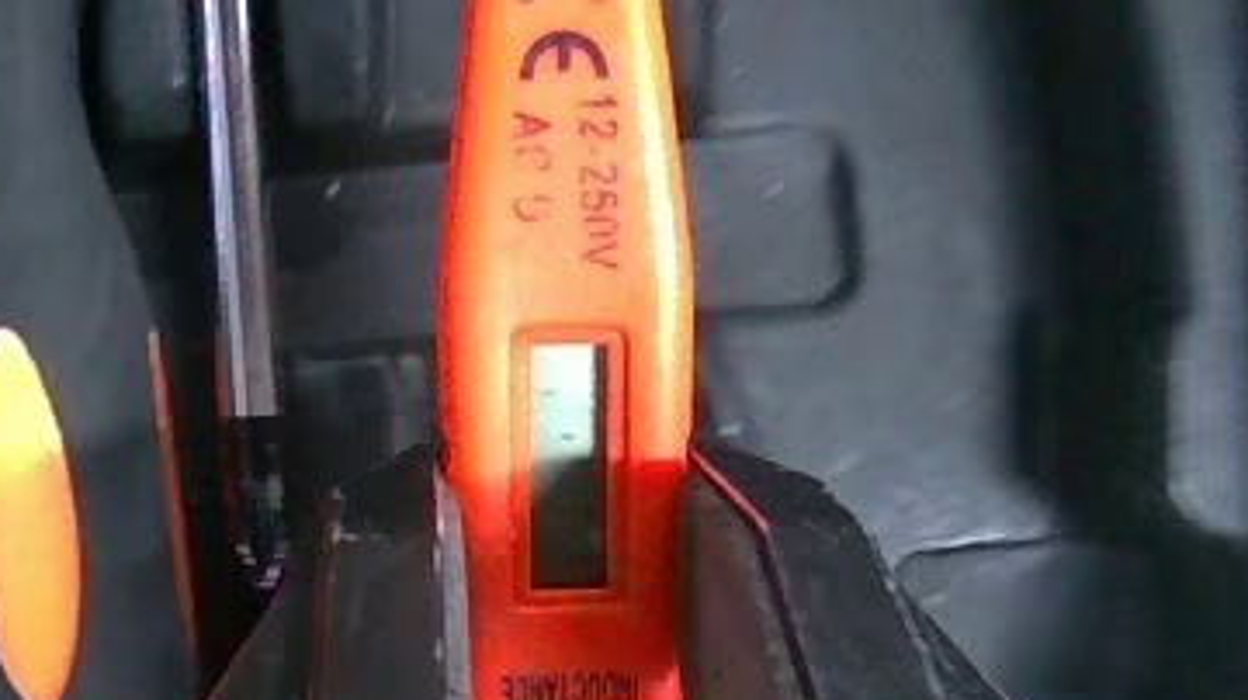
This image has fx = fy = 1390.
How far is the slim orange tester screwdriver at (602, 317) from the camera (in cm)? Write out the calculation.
True size ≈ 1.7 cm
Edges: (438, 317), (695, 317)
Apparent size = 695 − 438 = 257 px
Depth = focal length × true size ÷ apparent size = 1390 × 1.7 ÷ 257 = 9.2 cm
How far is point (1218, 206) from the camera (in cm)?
12.7
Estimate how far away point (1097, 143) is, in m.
0.134
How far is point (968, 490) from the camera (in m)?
0.135
